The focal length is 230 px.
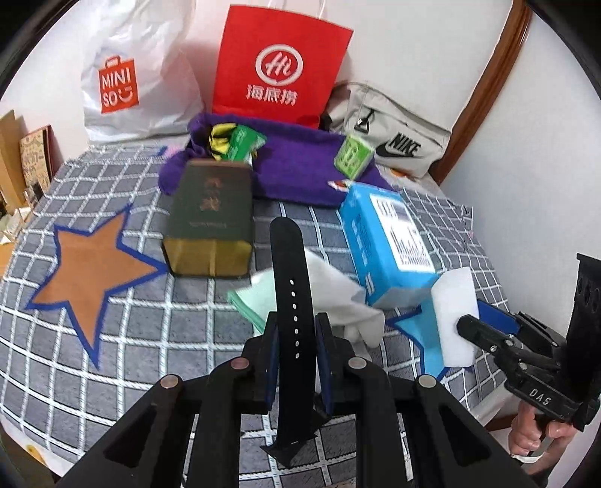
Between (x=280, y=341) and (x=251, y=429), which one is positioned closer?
(x=280, y=341)

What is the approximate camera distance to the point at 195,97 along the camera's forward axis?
327 mm

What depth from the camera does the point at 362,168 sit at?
1.238 ft

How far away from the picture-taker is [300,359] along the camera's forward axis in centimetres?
10.3

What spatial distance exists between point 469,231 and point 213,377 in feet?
2.03

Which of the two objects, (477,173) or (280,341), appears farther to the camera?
(477,173)

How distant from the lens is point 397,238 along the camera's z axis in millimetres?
247

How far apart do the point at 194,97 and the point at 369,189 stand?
0.36m

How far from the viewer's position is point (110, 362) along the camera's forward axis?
0.14 m

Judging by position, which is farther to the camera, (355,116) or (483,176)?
(483,176)

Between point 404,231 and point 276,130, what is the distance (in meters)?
0.32

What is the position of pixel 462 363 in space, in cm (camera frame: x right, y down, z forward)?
(14.5, 9.0, 14.8)

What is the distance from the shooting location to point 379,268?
22.9cm

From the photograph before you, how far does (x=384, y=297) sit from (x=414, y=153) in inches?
16.96

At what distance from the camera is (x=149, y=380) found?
0.14 metres

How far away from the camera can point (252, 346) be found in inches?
3.55

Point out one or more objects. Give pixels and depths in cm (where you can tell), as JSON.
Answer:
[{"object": "sponge", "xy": [454, 318], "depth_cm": 15.3}, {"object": "black watch strap", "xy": [291, 270], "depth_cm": 11.8}, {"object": "checked bedcover", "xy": [112, 375]}, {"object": "dark green box", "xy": [210, 222], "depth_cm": 18.1}, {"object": "red paper bag", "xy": [280, 64], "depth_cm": 30.3}, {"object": "beige Nike bag", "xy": [398, 127], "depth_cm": 41.9}]

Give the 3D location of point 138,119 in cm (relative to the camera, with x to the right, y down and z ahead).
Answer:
(-27.1, -24.3, 27.0)
